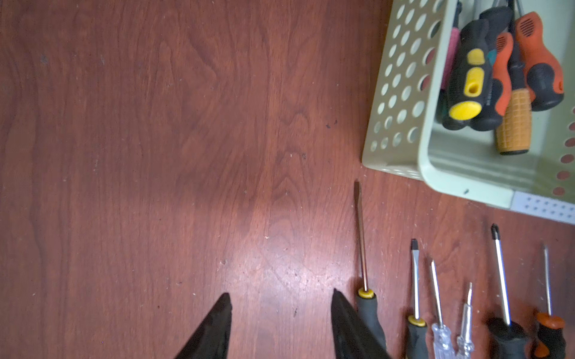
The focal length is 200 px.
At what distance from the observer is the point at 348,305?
0.079 meters

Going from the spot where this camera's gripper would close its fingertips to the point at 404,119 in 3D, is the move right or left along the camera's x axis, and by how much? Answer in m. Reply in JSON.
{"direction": "right", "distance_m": 0.078}

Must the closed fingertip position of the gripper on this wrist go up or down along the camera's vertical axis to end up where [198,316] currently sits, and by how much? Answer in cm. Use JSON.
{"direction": "down", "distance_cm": 6.4}

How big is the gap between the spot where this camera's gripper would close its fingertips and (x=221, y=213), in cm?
10.5

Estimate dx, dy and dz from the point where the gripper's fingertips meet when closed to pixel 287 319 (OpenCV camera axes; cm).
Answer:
(0.3, 7.3, 9.8)

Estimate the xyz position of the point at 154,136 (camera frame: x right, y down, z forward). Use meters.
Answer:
(-0.110, -0.036, 0.171)

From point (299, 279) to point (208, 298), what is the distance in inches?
3.32

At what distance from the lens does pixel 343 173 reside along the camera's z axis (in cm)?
19.1

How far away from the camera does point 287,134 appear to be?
18.4 cm

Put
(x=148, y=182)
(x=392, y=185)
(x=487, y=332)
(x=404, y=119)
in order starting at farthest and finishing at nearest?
(x=487, y=332) → (x=392, y=185) → (x=148, y=182) → (x=404, y=119)

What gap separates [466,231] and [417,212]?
0.060m

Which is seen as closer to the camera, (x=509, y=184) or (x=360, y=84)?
(x=360, y=84)

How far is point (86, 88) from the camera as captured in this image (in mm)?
163

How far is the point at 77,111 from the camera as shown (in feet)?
0.536

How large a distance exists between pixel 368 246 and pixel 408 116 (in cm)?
12.1

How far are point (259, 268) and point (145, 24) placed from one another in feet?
0.717

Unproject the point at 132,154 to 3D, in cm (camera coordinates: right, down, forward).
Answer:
(-12.8, -2.2, 17.0)

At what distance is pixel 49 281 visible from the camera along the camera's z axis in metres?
0.168

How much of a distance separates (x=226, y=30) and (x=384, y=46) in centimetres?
14.1

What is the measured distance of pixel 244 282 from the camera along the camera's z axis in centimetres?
18.6

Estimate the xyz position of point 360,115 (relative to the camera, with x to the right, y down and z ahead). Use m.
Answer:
(0.072, -0.059, 0.190)

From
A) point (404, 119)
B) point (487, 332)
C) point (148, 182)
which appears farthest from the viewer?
point (487, 332)

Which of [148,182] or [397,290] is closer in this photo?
[148,182]

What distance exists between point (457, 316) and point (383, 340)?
89mm

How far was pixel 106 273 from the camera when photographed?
0.172 metres

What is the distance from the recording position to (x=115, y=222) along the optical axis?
0.561ft

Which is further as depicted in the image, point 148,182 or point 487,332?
point 487,332
